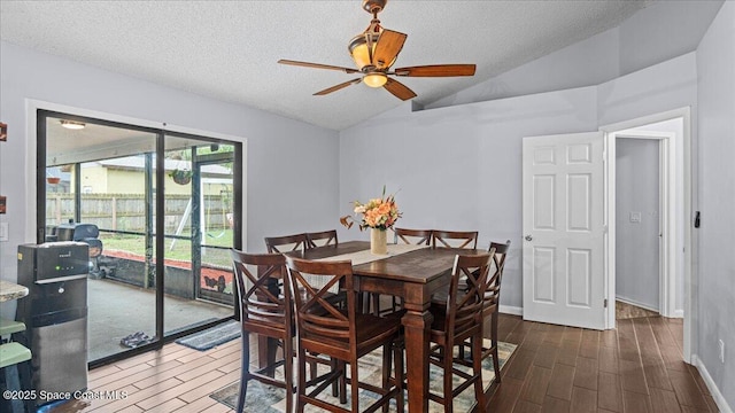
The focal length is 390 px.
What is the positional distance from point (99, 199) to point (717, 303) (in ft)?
15.4

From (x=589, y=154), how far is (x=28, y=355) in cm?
477

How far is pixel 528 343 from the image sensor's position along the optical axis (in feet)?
11.9

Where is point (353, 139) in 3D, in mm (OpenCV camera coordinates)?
(-216, -1009, 5855)

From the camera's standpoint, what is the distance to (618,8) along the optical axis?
12.7 feet

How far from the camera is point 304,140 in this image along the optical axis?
5270 millimetres

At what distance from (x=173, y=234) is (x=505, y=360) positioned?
324cm

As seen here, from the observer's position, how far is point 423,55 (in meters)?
4.01

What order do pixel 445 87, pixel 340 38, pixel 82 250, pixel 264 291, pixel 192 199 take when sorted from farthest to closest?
pixel 445 87 → pixel 192 199 → pixel 340 38 → pixel 82 250 → pixel 264 291

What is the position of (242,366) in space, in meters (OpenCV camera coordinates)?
(-0.75, 0.96, 2.35)

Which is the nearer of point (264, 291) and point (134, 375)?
point (264, 291)

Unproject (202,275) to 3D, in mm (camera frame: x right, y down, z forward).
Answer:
(-1766, 745, 4180)

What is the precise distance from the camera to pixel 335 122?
18.1ft

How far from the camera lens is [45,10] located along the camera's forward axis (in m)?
2.38

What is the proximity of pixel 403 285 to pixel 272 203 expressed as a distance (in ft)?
9.65

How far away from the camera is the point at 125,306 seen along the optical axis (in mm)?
3477

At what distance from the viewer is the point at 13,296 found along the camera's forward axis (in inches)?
80.4

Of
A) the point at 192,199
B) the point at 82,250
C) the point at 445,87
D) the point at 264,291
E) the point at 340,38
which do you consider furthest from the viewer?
the point at 445,87

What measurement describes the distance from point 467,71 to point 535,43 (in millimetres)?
2254

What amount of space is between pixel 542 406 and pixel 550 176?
253 centimetres

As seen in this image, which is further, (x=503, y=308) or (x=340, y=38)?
(x=503, y=308)

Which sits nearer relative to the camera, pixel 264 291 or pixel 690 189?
pixel 264 291

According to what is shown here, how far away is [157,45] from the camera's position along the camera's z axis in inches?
115
